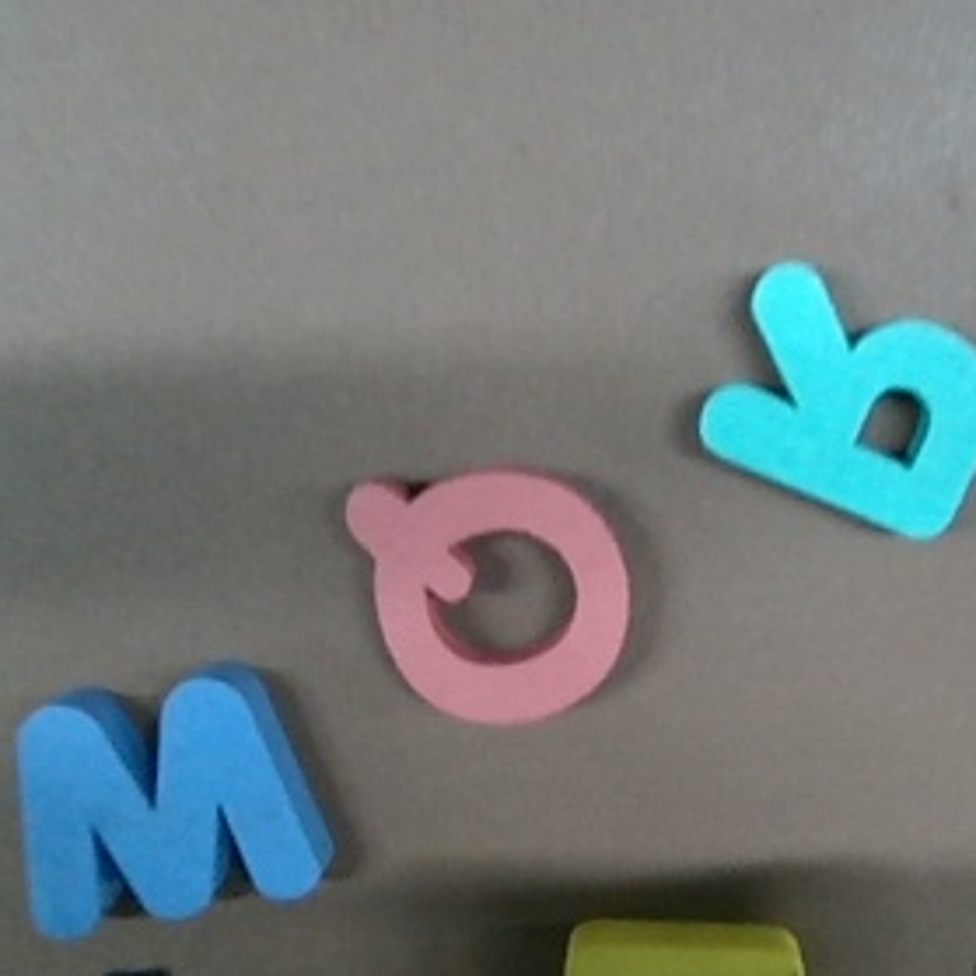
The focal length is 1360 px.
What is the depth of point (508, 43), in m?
0.169
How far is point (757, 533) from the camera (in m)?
0.178
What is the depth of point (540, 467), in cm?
17.6
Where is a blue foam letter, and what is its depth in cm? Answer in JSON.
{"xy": [113, 820], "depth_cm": 17.5}
